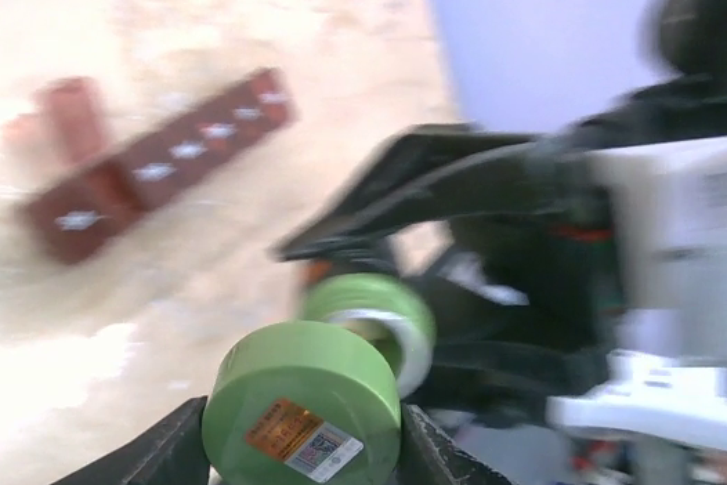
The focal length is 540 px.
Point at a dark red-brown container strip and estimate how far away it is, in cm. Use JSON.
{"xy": [69, 102], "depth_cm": 25.6}
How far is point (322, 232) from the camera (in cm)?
22.1
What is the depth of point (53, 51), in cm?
28.3
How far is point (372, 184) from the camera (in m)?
0.229
